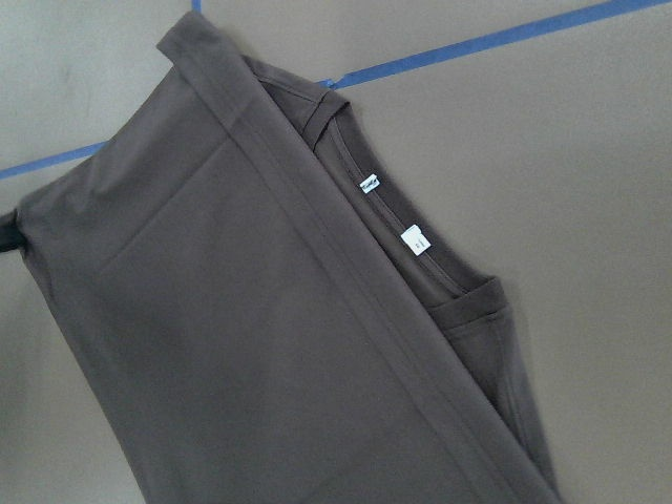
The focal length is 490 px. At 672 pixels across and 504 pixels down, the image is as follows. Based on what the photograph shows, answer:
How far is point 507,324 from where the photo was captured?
0.305 meters

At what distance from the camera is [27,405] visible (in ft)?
1.598

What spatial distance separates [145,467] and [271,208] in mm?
248

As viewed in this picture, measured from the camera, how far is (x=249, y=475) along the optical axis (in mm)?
374

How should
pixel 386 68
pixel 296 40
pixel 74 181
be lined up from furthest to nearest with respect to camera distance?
pixel 74 181 → pixel 296 40 → pixel 386 68

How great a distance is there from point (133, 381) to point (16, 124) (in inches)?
12.71

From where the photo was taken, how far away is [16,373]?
498 mm

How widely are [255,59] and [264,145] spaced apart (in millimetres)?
76

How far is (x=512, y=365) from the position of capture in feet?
0.990

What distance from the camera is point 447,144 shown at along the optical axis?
1.079 feet

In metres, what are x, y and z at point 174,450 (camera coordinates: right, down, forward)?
(-0.136, 0.167, 0.405)

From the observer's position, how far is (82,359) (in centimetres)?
45.1

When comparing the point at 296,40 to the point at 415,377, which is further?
the point at 296,40

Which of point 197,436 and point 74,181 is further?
point 74,181

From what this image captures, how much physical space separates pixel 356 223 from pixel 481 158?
3.73 inches

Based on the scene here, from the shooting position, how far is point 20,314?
503mm

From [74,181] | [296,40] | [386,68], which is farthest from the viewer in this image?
[74,181]

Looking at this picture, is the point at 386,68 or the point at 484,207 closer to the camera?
the point at 484,207

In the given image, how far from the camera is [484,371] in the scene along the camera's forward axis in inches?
12.16

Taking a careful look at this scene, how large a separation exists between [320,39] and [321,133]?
75mm

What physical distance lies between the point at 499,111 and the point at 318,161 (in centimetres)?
13.1

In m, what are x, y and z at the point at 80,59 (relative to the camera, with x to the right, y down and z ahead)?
(-0.261, -0.194, 0.491)

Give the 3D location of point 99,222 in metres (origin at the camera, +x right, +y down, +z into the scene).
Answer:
(-0.224, -0.027, 0.456)
